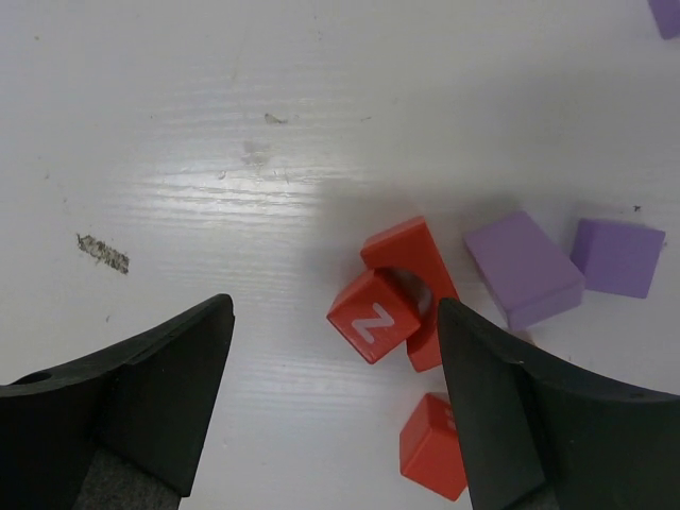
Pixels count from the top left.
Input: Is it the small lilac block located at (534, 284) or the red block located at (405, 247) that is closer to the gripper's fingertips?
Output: The red block.
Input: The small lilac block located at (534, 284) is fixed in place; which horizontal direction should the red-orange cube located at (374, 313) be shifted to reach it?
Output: Right.
